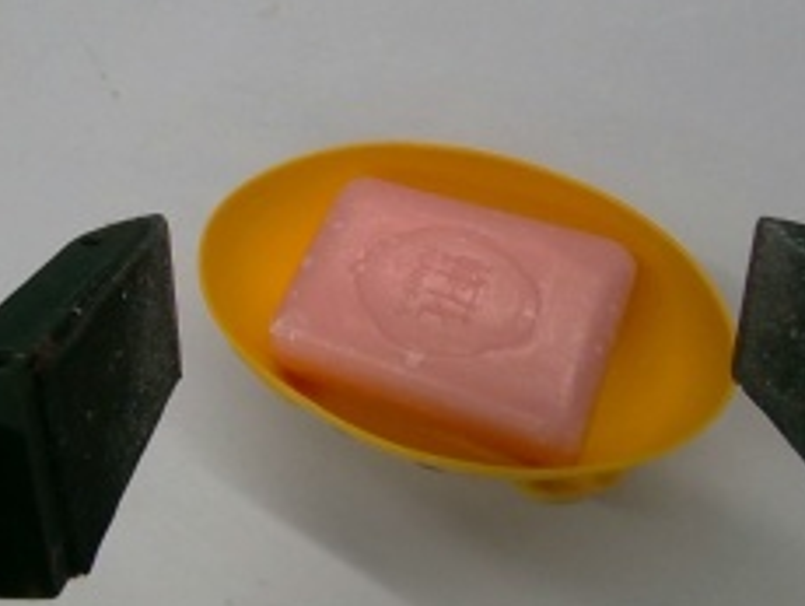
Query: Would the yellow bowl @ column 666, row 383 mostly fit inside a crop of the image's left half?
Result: no
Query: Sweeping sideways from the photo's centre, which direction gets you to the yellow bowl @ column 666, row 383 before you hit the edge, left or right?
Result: right
